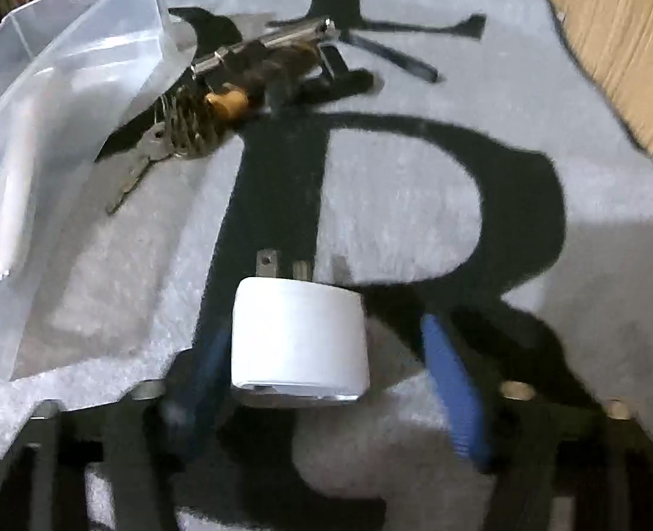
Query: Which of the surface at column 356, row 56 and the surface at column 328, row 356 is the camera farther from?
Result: surface at column 356, row 56
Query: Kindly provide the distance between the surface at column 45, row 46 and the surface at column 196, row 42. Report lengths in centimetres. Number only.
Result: 15.1
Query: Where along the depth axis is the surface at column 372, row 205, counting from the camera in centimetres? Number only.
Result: 15.1
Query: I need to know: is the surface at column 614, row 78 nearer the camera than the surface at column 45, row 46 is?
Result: yes
